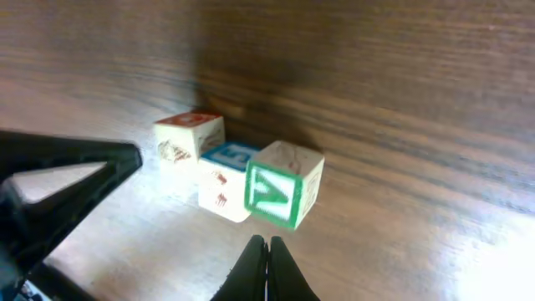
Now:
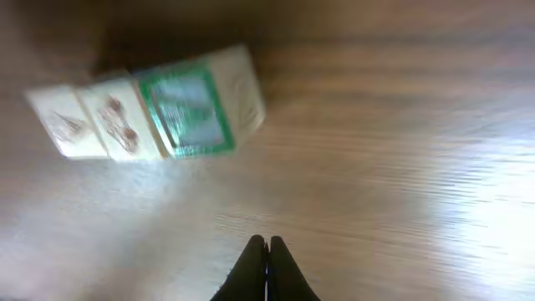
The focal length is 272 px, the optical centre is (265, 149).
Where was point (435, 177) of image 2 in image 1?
[443, 265]
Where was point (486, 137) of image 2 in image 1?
[490, 249]
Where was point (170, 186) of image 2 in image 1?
hidden
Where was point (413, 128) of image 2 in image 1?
[434, 225]
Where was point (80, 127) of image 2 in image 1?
[186, 156]
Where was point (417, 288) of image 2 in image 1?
out of view
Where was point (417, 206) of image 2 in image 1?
[424, 283]
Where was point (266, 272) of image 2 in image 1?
on the gripper
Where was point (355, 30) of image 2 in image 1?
[407, 146]
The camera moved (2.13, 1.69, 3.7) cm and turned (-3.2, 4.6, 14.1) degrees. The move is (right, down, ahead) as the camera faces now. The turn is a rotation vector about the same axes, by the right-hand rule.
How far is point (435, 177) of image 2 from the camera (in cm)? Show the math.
Same point in image 1: (443, 265)
Lens distortion: small
Without the rotation = (443, 265) rotated by (3.2, -4.6, -14.1) degrees = (430, 202)
Disparity in y = 202 - 177 = 25 px
Pixels from centre = 202 - 149 = 53 px
Depth = (focal length * move down - pixels from centre * move ahead) / disparity = (272 * 1.69 - 53 * 3.7) / 25 = (459.68 - 196.1) / 25 = 263.58 / 25 = 10.5 cm
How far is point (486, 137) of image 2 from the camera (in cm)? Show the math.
Same point in image 1: (490, 249)
Lens distortion: small
Without the rotation = (490, 249) rotated by (3.2, -4.6, -14.1) degrees = (467, 176)
Disparity in y = 176 - 137 = 39 px
Pixels from centre = 176 - 149 = 27 px
Depth = (focal length * move down - pixels from centre * move ahead) / disparity = (272 * 1.69 - 27 * 3.7) / 39 = (459.68 - 99.9) / 39 = 359.78 / 39 = 9.2 cm
